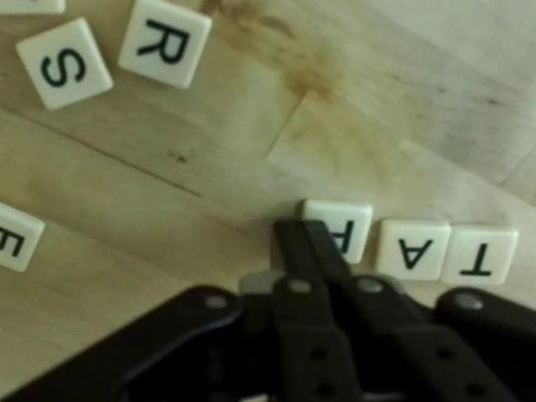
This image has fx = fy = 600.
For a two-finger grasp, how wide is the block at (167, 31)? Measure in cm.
about 1.9 centimetres

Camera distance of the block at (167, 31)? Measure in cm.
about 14.4 centimetres

